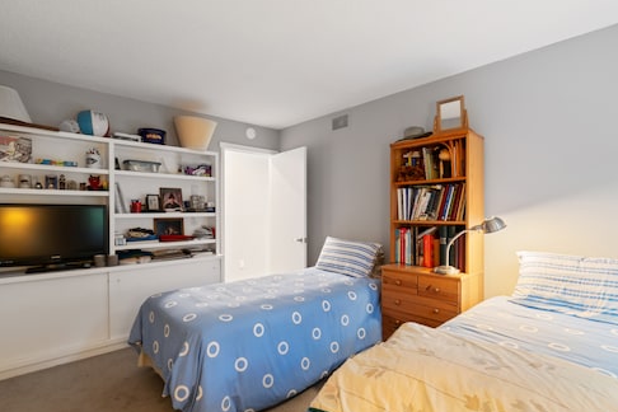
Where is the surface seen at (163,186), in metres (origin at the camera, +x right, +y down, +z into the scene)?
(-1.63, -0.21, 3.63)

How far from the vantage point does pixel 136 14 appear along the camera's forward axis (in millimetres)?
2024

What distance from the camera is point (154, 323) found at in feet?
7.14

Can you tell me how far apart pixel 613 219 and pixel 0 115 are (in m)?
4.45

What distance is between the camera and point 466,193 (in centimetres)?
251

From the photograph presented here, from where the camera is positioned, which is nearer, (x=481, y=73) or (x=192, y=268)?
(x=481, y=73)

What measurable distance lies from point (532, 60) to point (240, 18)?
2117 mm

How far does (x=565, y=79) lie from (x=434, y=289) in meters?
1.73

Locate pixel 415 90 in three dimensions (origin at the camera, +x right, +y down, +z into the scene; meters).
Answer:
(1.00, -1.08, 3.16)

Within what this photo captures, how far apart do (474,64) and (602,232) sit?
1539 mm

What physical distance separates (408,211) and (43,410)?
3003 millimetres

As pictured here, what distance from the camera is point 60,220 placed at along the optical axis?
2819 millimetres

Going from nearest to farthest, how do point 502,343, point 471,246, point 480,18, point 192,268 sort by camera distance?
point 502,343 → point 480,18 → point 471,246 → point 192,268

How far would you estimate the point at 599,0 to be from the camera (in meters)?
1.95

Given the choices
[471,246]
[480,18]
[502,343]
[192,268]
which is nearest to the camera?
[502,343]

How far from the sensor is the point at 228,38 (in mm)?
2299

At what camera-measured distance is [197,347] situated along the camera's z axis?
1741 millimetres

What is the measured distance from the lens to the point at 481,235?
8.67ft

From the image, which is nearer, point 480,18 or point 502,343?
point 502,343

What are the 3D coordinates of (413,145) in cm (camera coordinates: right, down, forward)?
(89, -51, 283)

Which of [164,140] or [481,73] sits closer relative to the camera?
[481,73]

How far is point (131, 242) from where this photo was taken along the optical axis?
3261 mm

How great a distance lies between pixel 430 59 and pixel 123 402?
3326 millimetres
